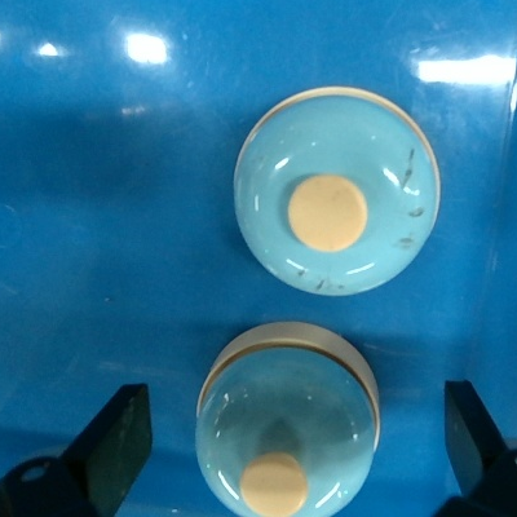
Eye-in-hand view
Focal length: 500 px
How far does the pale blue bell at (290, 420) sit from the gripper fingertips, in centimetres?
1.5

